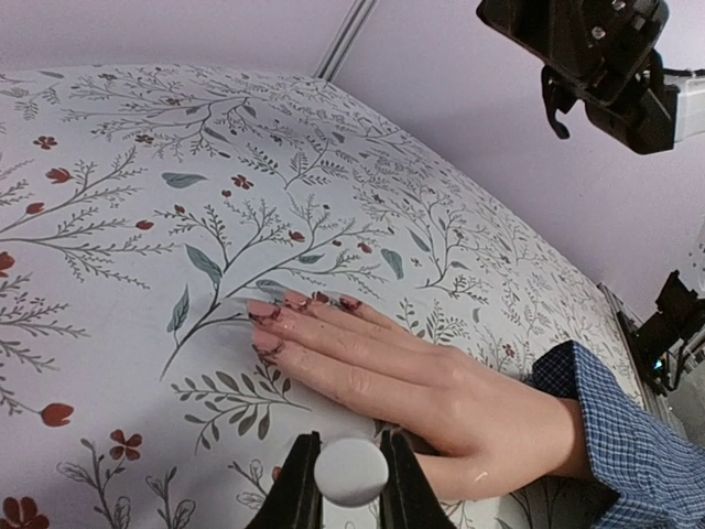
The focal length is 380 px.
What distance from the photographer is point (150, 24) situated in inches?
13.31

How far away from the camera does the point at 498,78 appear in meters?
0.619

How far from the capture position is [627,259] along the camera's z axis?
0.620 m

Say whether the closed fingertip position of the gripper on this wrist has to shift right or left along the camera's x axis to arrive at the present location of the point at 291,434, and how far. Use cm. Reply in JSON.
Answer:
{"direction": "left", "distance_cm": 2.3}

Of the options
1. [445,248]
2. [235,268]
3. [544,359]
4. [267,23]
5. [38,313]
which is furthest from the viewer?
[267,23]

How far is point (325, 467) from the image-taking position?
0.073 metres

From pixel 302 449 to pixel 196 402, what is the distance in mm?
65

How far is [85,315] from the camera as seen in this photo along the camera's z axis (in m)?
0.124

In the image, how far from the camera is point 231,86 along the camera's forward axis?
15.93 inches

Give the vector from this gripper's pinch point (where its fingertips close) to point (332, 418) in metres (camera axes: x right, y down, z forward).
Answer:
(-0.008, 0.016, 0.058)

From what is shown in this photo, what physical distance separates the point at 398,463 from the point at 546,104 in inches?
10.54

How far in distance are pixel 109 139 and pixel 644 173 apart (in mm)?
811

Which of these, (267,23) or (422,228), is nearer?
(422,228)

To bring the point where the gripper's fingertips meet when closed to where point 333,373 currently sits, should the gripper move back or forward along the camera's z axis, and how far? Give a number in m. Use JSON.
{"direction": "forward", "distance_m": 0.048}

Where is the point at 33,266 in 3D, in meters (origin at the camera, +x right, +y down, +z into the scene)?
(-0.136, 0.003, 0.122)

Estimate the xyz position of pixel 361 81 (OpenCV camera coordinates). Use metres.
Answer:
(0.027, -0.378, 0.734)

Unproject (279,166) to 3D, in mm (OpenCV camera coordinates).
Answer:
(-58, -77, 301)

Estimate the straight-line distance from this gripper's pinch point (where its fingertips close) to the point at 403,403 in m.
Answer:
0.055

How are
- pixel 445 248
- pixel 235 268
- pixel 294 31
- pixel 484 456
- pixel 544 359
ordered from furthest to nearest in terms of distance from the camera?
pixel 294 31
pixel 445 248
pixel 544 359
pixel 235 268
pixel 484 456

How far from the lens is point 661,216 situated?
56.1cm

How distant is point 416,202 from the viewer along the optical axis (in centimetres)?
40.5

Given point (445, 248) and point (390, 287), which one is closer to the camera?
point (390, 287)

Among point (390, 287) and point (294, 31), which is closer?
point (390, 287)

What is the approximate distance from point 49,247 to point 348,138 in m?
0.382

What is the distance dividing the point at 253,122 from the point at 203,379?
28.5cm

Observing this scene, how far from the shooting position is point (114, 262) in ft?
0.492
